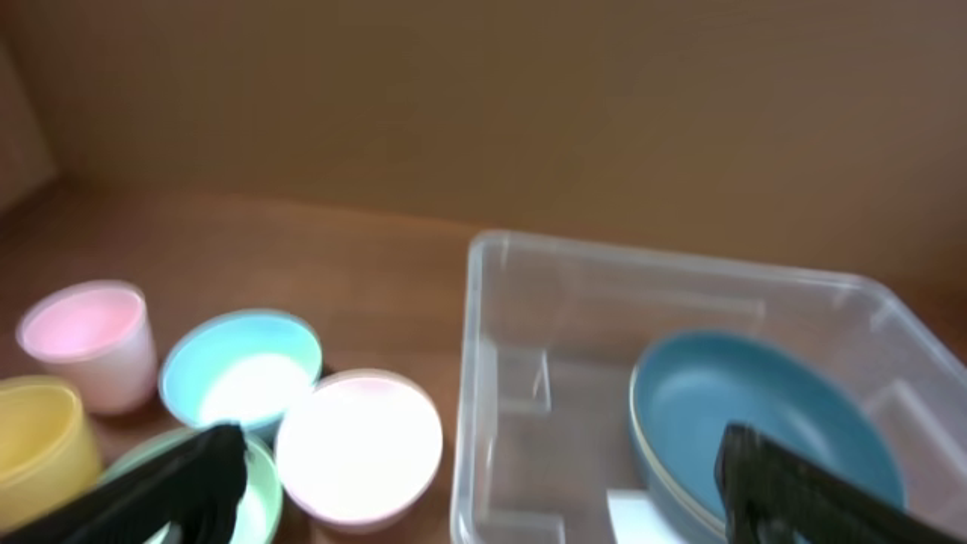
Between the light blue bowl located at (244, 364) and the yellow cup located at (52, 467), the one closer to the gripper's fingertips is the yellow cup.
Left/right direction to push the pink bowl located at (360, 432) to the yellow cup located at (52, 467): left.
